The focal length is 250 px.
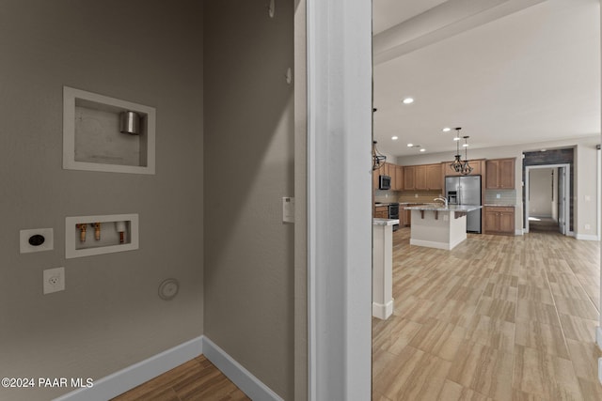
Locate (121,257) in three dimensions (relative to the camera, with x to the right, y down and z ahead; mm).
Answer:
(-1037, 332, 1459)

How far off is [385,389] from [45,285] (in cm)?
193

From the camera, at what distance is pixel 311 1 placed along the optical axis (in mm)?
813

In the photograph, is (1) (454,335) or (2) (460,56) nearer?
(1) (454,335)

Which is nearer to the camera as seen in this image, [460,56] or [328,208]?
[328,208]

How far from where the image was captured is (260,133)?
131 cm

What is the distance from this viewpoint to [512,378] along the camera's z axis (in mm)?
1596

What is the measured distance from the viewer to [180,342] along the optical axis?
1.69 metres

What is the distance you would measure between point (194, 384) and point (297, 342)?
1023 mm

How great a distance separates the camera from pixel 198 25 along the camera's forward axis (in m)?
1.77

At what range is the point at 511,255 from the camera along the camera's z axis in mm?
4742

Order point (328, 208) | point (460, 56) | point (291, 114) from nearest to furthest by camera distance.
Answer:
point (328, 208), point (291, 114), point (460, 56)

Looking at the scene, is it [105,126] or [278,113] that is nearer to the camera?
[278,113]

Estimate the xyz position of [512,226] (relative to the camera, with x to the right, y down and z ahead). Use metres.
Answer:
(5.92, 0.74, 7.07)

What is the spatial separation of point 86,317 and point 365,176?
1619 millimetres

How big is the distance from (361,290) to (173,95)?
1636mm

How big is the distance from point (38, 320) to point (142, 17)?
5.73ft

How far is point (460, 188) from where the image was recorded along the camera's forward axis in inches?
307

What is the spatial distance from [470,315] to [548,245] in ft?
16.7

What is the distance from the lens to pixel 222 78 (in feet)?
5.22

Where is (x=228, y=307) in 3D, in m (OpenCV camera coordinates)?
(-0.45, 0.66, 1.56)

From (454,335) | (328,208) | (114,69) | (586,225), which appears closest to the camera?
(328,208)

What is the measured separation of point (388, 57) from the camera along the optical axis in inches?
96.7
